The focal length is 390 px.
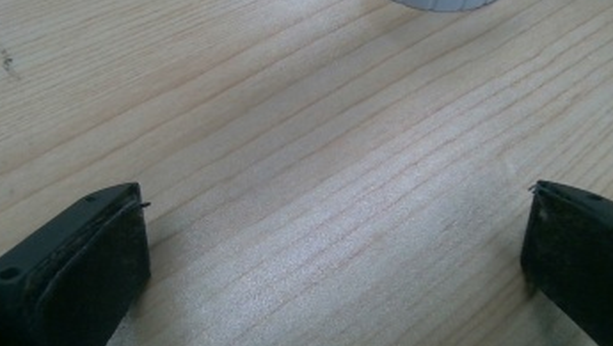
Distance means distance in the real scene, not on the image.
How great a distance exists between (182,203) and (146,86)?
43 mm

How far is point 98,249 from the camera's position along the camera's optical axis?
67mm

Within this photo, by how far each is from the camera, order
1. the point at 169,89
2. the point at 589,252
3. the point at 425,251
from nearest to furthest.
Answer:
the point at 589,252, the point at 425,251, the point at 169,89

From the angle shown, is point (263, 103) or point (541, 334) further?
point (263, 103)

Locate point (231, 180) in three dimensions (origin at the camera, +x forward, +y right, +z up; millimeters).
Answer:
(105, -21, -2)

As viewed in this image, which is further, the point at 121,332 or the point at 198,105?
the point at 198,105

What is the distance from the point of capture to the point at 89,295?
0.214ft

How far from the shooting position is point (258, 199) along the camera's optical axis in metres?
0.103

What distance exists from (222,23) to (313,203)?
7.2 centimetres

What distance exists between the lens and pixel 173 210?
10.1cm

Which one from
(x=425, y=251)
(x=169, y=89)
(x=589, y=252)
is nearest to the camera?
(x=589, y=252)

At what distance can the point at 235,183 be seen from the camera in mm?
105

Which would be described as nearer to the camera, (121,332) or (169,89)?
(121,332)

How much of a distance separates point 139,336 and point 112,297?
0.067ft

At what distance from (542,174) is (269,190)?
0.246ft

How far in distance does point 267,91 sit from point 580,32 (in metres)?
0.107

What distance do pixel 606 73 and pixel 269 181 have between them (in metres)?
0.112

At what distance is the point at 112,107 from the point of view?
0.115m

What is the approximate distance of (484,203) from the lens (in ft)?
0.339

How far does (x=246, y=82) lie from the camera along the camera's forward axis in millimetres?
120

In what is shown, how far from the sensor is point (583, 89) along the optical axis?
121 millimetres

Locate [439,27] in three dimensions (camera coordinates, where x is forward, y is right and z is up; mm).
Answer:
(132, 45, 49)

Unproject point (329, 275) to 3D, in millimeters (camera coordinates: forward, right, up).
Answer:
(94, 5, -25)
